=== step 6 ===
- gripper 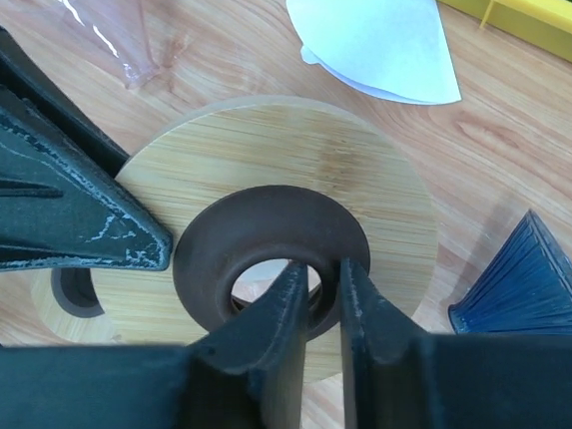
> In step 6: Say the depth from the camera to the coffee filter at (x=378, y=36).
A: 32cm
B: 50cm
A: 32cm
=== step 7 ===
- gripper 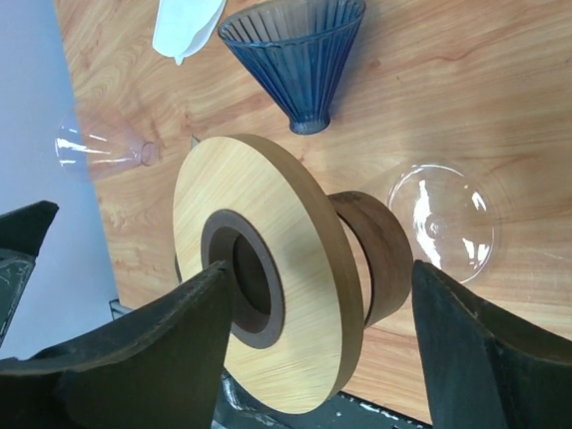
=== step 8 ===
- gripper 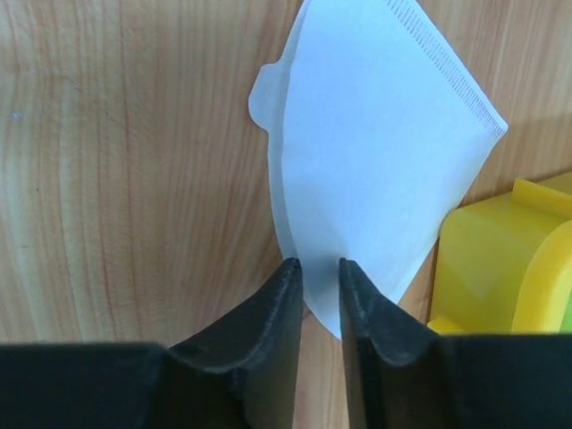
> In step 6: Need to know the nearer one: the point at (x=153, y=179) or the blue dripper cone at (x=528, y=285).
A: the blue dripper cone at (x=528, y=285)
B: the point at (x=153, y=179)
B: the point at (x=153, y=179)
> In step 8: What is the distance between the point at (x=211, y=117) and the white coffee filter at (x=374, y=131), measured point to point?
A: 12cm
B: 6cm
B: 6cm
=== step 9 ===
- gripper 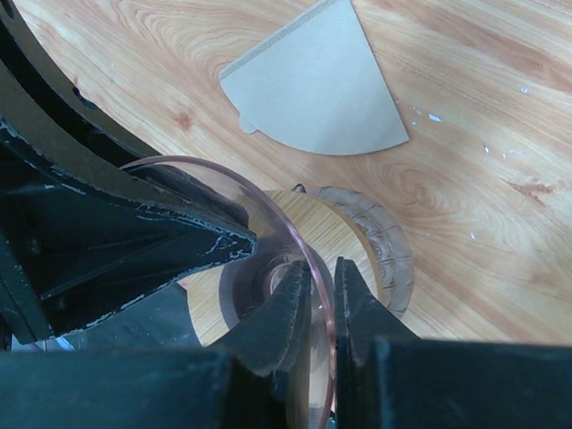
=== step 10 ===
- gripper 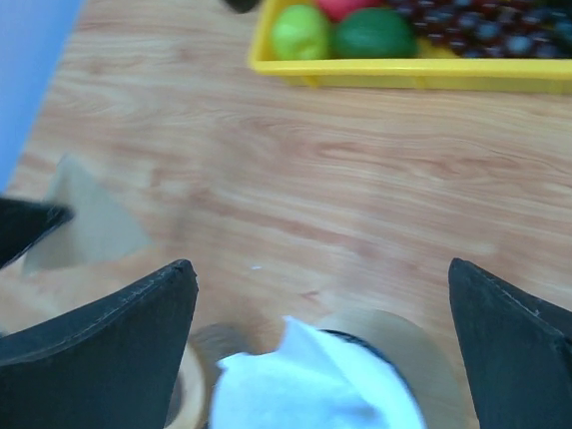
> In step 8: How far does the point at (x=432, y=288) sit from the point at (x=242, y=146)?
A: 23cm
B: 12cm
B: 12cm
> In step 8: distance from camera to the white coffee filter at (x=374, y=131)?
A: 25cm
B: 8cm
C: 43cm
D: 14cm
D: 14cm
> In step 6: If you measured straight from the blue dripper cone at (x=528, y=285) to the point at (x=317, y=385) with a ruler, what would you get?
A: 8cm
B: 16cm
B: 16cm
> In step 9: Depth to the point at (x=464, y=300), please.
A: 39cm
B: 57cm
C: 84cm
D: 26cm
D: 26cm
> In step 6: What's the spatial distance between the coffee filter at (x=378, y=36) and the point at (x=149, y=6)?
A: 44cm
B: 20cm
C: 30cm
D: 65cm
B: 20cm
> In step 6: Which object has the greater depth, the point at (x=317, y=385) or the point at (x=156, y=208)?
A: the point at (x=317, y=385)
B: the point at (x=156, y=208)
A: the point at (x=317, y=385)
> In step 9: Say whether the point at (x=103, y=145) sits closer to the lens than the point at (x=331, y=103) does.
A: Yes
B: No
A: Yes
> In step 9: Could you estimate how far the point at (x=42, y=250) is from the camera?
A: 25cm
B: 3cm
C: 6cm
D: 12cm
D: 12cm
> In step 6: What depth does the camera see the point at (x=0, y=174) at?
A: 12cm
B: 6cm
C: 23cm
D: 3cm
A: 12cm
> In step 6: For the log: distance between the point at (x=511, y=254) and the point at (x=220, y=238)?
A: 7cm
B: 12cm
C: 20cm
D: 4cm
C: 20cm
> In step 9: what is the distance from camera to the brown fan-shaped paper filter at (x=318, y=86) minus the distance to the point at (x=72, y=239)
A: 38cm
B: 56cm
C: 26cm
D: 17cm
D: 17cm
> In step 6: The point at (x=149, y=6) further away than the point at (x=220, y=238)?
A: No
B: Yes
B: Yes
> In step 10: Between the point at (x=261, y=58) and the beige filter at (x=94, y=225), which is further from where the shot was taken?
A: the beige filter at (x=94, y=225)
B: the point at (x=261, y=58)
B: the point at (x=261, y=58)
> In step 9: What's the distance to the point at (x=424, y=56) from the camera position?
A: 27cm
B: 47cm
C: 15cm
A: 27cm
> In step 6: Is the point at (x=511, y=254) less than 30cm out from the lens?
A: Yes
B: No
A: Yes
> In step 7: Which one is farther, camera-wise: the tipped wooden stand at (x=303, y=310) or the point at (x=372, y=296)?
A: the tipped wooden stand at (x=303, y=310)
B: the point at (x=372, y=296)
B: the point at (x=372, y=296)
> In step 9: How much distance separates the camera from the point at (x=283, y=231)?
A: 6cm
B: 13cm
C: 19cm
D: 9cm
C: 19cm
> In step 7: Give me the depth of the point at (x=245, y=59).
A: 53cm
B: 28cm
B: 28cm
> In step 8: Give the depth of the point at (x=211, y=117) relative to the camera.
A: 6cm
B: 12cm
B: 12cm
